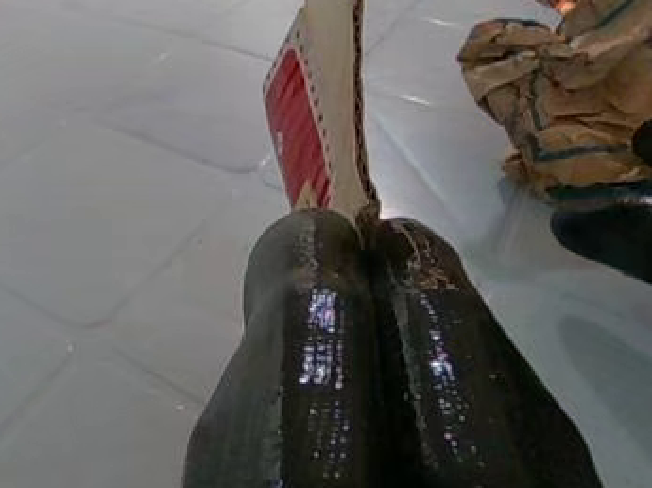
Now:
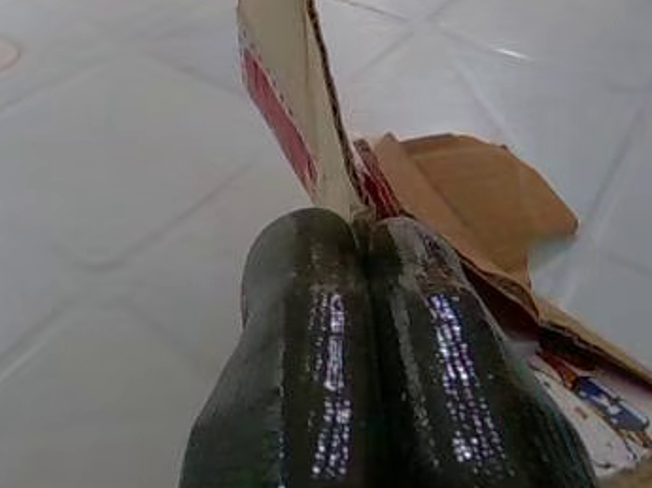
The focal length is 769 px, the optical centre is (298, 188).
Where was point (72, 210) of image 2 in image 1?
[57, 275]
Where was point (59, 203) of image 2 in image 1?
[44, 269]
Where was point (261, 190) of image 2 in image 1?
[220, 244]
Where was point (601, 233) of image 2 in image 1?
[505, 257]
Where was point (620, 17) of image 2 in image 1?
hidden
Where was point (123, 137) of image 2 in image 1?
[91, 204]
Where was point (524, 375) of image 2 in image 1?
on the gripper
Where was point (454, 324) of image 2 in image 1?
on the gripper
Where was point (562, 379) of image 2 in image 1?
hidden
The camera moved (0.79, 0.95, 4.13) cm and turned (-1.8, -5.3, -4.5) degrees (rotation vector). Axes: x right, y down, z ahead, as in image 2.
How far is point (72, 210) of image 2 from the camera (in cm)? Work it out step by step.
In image 1: (57, 275)
Lens distortion: small
With the camera's turn undone = (57, 275) rotated by (1.8, 5.3, 4.5) degrees = (129, 233)
Parallax in x = 129 − 72 = 57 px
Pixels from centre = 129 − 298 = -169 px
Depth = (focal length × move right − pixels from centre × move ahead) / parallax = (769 × 0.79 − (-169) × 4.13) / 57 = (607.51 − (-697.97)) / 57 = 1305.48 / 57 = 22.9 cm
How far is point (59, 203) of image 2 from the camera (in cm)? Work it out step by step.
In image 1: (44, 269)
Lens distortion: small
With the camera's turn undone = (44, 269) rotated by (1.8, 5.3, 4.5) degrees = (117, 226)
Parallax in x = 117 − 59 = 58 px
Pixels from centre = 117 − 298 = -181 px
Depth = (focal length × move right − pixels from centre × move ahead) / parallax = (769 × 0.79 − (-181) × 4.13) / 58 = (607.51 − (-747.53)) / 58 = 1355.04 / 58 = 23.4 cm
